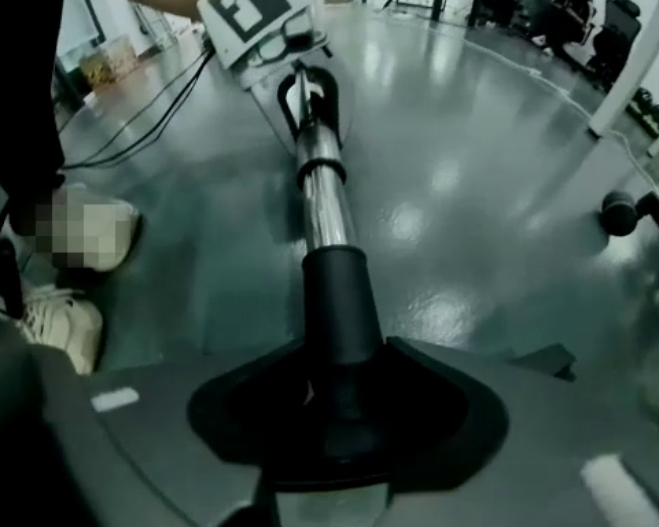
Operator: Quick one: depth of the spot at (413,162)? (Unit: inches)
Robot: About 10.7in
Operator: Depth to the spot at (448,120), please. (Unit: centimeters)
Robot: About 29.1cm
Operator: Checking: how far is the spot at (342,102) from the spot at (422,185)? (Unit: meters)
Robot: About 0.154m
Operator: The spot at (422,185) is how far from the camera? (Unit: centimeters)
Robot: About 25.8cm
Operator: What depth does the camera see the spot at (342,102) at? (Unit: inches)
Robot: About 7.5in
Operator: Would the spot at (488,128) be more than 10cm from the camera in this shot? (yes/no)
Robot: Yes
